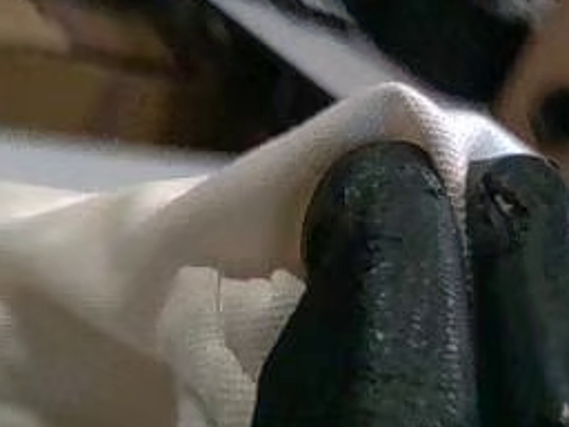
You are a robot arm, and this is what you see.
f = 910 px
Query: What's the range from the camera to the surface at [398, 279]?
Result: about 6.9cm
Query: What's the range from the camera to the surface at [247, 345]?
Result: about 9.7cm
Query: What's the range from the camera to the surface at [192, 207]?
Result: about 10.7cm
